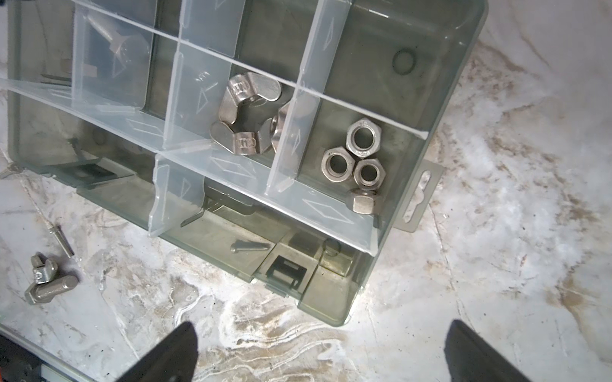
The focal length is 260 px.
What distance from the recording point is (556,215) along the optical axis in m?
0.165

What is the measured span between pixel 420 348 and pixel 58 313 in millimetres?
420

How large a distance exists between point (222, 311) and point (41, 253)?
0.236 meters

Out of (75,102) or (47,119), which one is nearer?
(75,102)

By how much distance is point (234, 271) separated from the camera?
18.9cm

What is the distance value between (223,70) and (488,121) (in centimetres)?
19.2

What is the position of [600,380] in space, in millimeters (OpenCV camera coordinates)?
(221, 133, 178)

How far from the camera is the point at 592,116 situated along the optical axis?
14.9 cm

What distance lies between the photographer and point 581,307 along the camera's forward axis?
17.2 centimetres

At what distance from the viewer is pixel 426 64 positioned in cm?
16.8

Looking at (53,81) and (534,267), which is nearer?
(534,267)

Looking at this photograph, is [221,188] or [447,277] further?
[221,188]

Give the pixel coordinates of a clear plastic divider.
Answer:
(309,81)

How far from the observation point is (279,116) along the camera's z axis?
0.183 metres

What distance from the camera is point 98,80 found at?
0.191 metres

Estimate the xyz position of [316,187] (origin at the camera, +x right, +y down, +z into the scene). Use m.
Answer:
(0.010, -0.003, 0.210)

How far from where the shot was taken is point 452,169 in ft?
0.584

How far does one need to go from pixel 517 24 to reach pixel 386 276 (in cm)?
18.5
